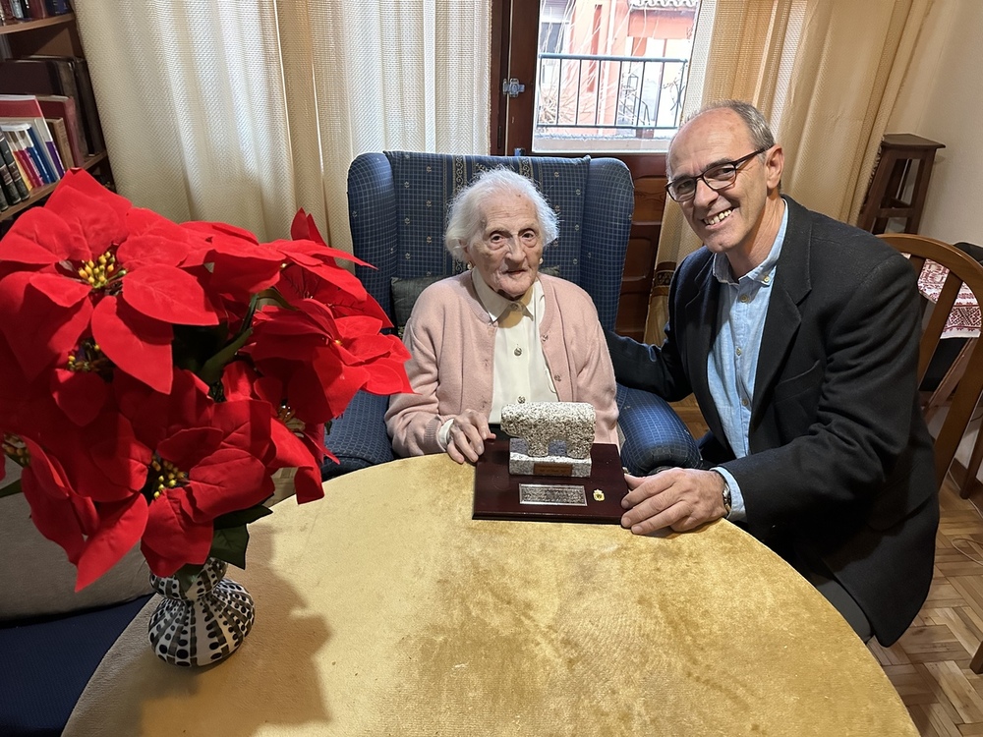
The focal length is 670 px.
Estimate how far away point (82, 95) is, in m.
2.326
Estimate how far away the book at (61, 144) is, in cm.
216.0
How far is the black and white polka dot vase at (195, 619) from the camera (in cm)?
89.6
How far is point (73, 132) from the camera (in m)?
2.195
